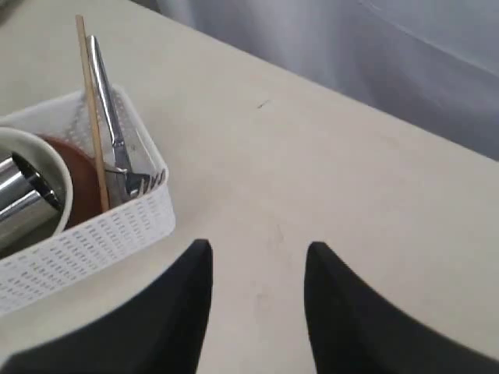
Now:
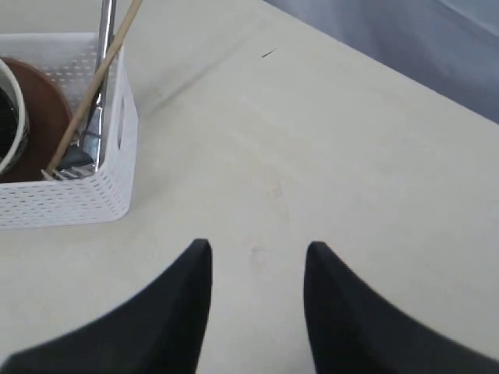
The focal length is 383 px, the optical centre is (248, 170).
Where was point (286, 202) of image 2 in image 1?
[287, 247]
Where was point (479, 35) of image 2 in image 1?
[463, 71]
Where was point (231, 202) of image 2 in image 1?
[233, 250]
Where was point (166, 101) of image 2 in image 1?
[168, 155]
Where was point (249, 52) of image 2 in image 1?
[244, 103]
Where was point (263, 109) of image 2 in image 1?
[260, 157]
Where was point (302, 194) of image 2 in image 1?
[302, 238]
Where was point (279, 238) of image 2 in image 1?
[282, 283]
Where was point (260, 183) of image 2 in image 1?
[260, 229]
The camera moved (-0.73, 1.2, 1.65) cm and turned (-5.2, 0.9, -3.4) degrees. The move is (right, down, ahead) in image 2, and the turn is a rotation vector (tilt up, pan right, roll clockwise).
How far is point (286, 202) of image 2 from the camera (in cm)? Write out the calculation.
Match in image 1: (287, 247)
Lens distortion: small
Corrected for the turn = (287, 247) rotated by (5.2, -0.9, 3.4) degrees = (277, 213)
Disparity in y = 213 - 202 = 11 px
Pixels from centre = 213 - 170 = 43 px
Depth = (focal length * move down - pixels from centre * move ahead) / disparity = (383 * 1.2 - 43 * 1.65) / 11 = (459.6 - 70.95) / 11 = 388.65 / 11 = 35.3 cm
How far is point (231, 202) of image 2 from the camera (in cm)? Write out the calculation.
Match in image 1: (233, 250)
Lens distortion: small
Corrected for the turn = (233, 250) rotated by (5.2, -0.9, 3.4) degrees = (224, 213)
Disparity in y = 213 - 202 = 11 px
Pixels from centre = 213 - 170 = 43 px
Depth = (focal length * move down - pixels from centre * move ahead) / disparity = (383 * 1.2 - 43 * 1.65) / 11 = (459.6 - 70.95) / 11 = 388.65 / 11 = 35.3 cm
